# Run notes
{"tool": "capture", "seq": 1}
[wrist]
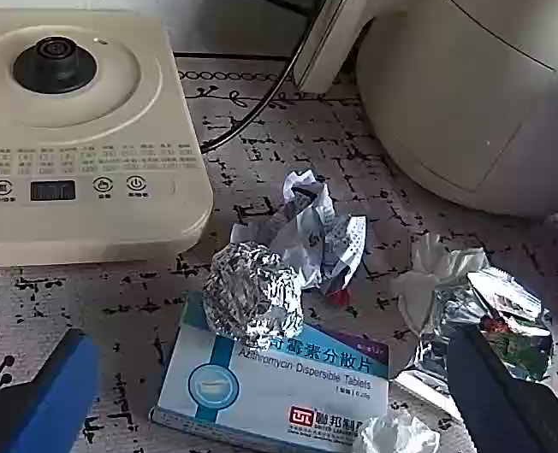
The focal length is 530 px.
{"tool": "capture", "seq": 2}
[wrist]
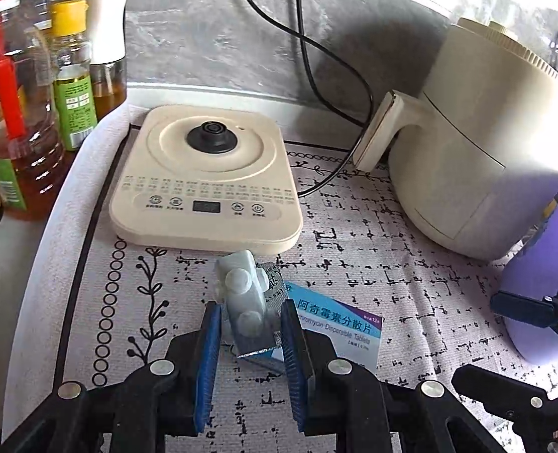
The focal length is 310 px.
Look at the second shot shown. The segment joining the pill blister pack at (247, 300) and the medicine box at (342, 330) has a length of 12.4 cm.
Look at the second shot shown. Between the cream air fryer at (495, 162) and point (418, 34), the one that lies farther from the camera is point (418, 34).
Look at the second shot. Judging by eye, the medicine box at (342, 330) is 21.6 cm from the camera.
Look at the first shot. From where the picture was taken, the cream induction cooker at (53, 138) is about 27.6 cm away.
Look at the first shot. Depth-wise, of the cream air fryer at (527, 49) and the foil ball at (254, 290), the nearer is the foil ball.
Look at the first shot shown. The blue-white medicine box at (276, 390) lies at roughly 22.6 cm from the camera.
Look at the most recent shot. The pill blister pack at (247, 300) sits 11.9 cm from the camera.
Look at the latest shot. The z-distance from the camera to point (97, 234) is 24.3 cm.
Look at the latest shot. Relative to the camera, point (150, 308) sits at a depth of 21.3 cm.
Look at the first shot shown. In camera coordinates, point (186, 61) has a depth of 41.0 cm.
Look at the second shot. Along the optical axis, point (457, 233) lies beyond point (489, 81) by 9.2 cm.
